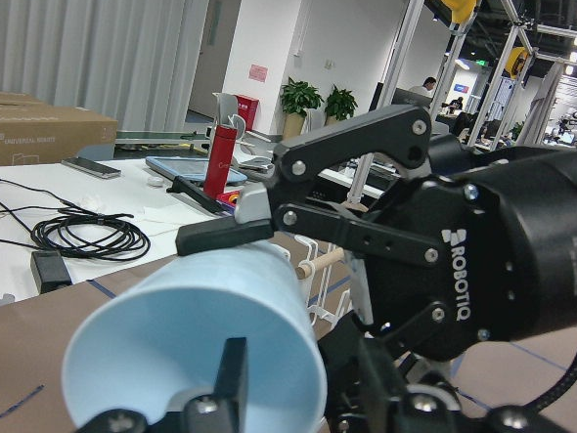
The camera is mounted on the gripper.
In the wrist camera view, aligning the jaws with the white cup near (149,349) takes a move of 0.059 m to the left and 0.001 m up.
The axial distance from the jaws to the white cup is 0.007 m.
